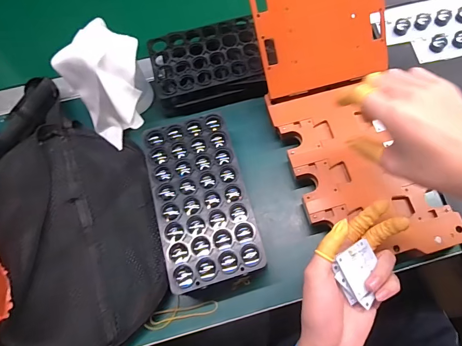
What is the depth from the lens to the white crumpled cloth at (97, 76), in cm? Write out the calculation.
Edges: (79, 30), (143, 123)
True size parallel to the image plane: about 13.8 cm
Size in the image = sqrt((143 - 79)^2 + (123 - 30)^2) = 113 px
Focal length: about 340 px
Depth = focal length * true size / size in the image = 340 * 13.8 / 113 = 41.5 cm
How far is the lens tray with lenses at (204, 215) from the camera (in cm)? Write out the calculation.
Edges: (174, 123), (218, 283)
True size parallel to the image plane: about 19.6 cm
Size in the image = sqrt((218 - 174)^2 + (283 - 123)^2) = 166 px
Depth = focal length * true size / size in the image = 340 * 19.6 / 166 = 40.1 cm
